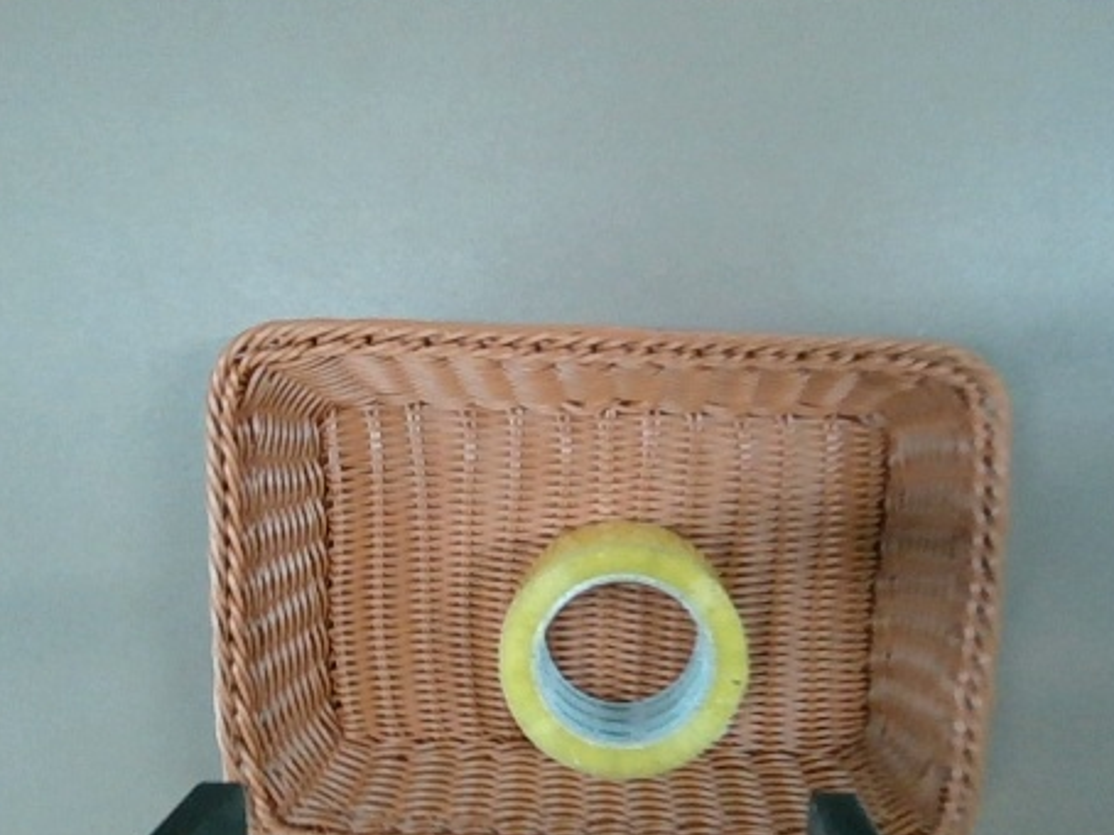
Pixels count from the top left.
Perspective aside, which is smaller, the brown basket at (398, 462) or the tape at (644, 737)?
Answer: the tape
Relative to the tape at (644, 737), which way is the brown basket at (398, 462) in the photo: right or left?
Answer: left
To head to the brown basket at (398, 462), should the tape at (644, 737) move down or up in the image?
Answer: up
